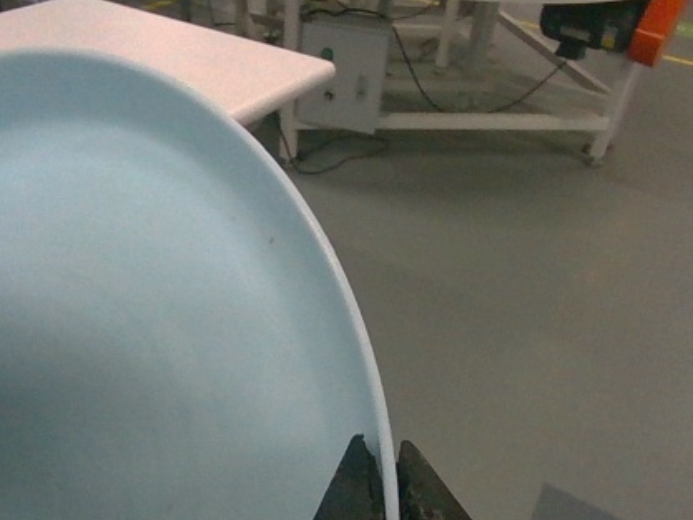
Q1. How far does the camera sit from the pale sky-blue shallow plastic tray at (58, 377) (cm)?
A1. The camera is 12.9 centimeters from the pale sky-blue shallow plastic tray at (58, 377).

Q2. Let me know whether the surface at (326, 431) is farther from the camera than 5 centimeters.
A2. yep

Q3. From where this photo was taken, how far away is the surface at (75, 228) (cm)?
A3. The depth is 13.6 centimeters.

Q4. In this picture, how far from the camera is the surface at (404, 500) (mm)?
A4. Depth: 81 millimeters.

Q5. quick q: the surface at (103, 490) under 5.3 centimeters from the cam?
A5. nope

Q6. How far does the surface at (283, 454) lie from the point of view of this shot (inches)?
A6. That's 4.3 inches.

